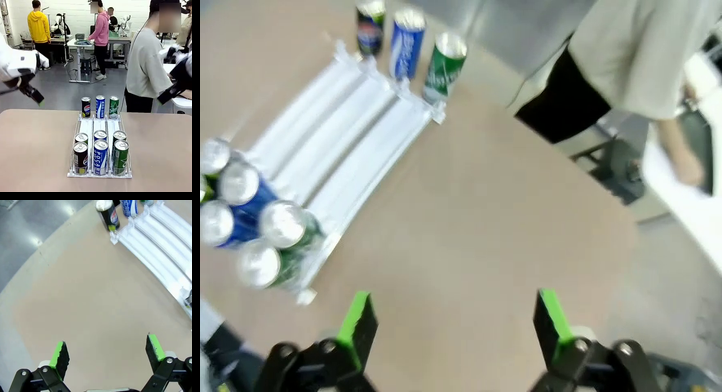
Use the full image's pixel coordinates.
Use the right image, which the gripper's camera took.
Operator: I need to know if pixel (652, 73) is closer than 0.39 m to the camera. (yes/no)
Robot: No.
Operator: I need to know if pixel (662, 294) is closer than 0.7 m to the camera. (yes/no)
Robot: No.
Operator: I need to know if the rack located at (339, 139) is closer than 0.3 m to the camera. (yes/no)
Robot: No.
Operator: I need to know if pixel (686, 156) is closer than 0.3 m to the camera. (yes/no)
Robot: No.
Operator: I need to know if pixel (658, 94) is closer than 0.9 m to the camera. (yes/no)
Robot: Yes.
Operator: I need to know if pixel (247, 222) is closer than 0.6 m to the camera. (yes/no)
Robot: Yes.
